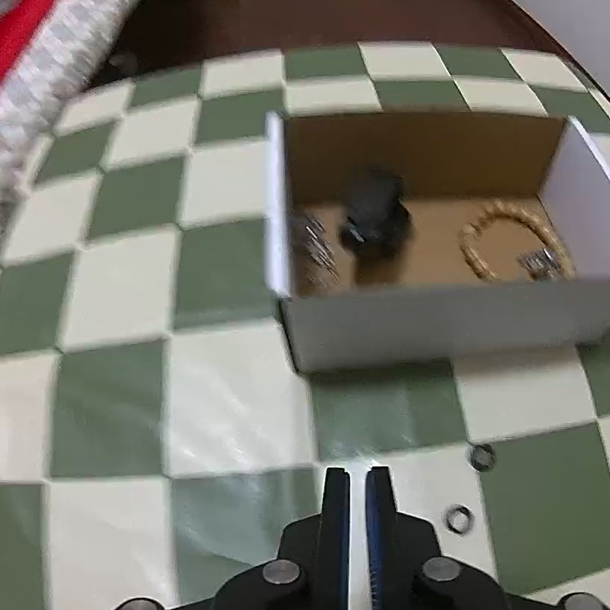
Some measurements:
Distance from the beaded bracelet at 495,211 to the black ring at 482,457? ~6.2 in
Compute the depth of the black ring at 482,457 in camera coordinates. ~8.5 in
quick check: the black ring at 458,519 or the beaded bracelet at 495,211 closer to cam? the black ring
